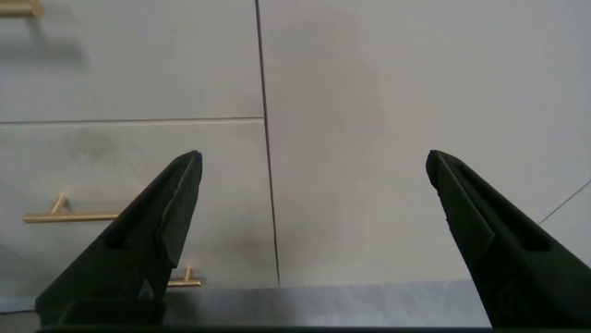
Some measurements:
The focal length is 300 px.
Comparing the spot at pixel 415,54 with the spot at pixel 78,248, the object at greater depth is the spot at pixel 78,248.
Comparing the spot at pixel 296,25 with the spot at pixel 316,169, the object at greater depth is the spot at pixel 316,169.
Measured from the camera, the spot at pixel 578,48 is 0.24 m away.
The range from the camera to the spot at pixel 467,55 is 0.24 m.
Measured from the camera, the spot at pixel 34,46 is 0.21 m away.
distance from the spot at pixel 78,248 to the spot at pixel 296,25 is roughly 0.50 m
